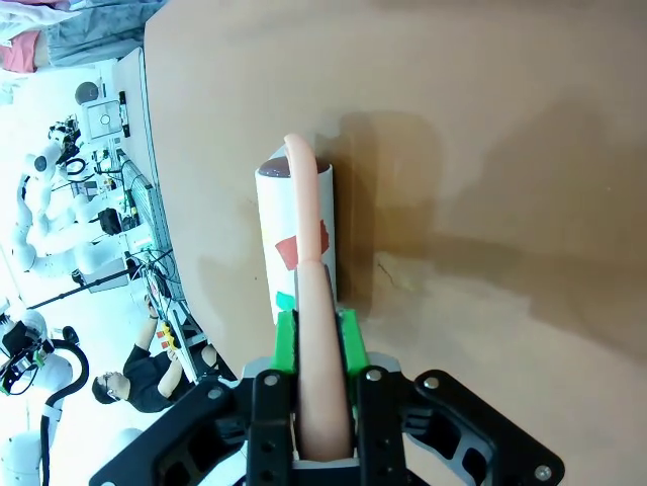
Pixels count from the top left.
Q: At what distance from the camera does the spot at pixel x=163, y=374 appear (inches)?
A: 85.8 in
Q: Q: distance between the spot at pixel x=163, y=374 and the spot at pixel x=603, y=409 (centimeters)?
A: 250.0 cm
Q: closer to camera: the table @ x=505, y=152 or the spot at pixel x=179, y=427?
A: The spot at pixel x=179, y=427
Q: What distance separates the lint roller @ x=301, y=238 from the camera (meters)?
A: 0.165 m
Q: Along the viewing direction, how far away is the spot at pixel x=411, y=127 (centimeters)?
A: 15.6 cm
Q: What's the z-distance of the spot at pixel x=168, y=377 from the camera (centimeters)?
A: 205.8 cm
